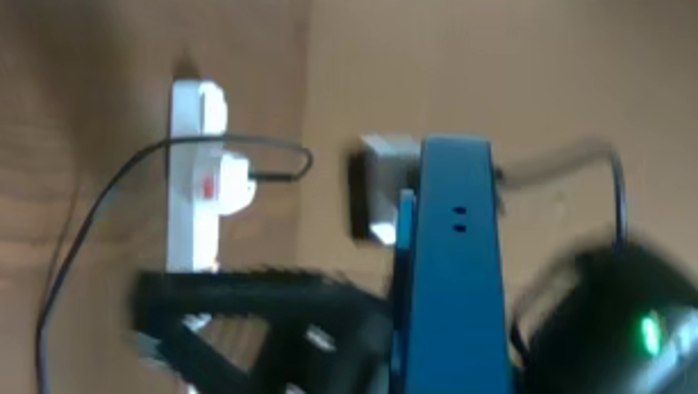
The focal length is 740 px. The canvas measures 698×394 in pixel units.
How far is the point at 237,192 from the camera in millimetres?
626

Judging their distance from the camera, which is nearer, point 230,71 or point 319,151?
point 230,71

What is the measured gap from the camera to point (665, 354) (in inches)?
10.45

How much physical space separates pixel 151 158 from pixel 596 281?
41.0 centimetres

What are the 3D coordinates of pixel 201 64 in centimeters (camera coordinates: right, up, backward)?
(-12.9, 11.7, -68.6)

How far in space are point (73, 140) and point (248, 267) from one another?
1.247 ft

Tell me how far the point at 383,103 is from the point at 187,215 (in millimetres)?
459

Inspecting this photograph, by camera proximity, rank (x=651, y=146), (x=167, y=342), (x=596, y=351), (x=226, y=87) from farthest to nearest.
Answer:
(x=651, y=146), (x=226, y=87), (x=596, y=351), (x=167, y=342)

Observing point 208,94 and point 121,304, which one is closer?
point 121,304

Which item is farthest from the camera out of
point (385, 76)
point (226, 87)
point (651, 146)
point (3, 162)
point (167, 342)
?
point (385, 76)

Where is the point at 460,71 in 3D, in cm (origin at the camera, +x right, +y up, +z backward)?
(15.3, 16.9, -99.7)

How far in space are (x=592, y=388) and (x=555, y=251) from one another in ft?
2.334

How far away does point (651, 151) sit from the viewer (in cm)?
93.3

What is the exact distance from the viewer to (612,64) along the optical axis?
946 millimetres

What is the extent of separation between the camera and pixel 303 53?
1033 millimetres

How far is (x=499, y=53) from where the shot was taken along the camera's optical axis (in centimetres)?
98.5

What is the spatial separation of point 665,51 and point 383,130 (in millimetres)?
388

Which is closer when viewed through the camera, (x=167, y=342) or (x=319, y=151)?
(x=167, y=342)

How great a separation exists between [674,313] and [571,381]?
1.88 inches

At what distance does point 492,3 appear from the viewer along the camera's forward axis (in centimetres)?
99.0

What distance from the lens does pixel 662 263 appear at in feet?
0.950

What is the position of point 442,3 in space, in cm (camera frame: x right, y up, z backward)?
(12.9, 26.2, -100.7)

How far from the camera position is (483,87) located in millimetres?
989
